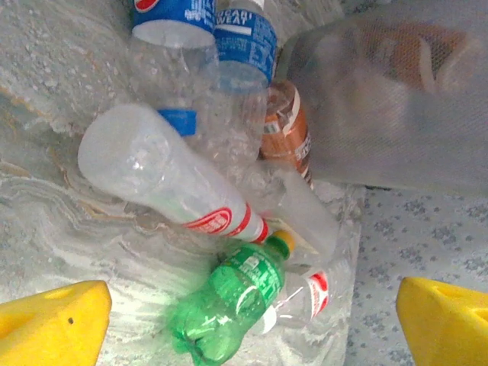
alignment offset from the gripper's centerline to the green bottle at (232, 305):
left by 1.5 cm and down by 12.7 cm
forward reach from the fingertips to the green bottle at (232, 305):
11.2 cm
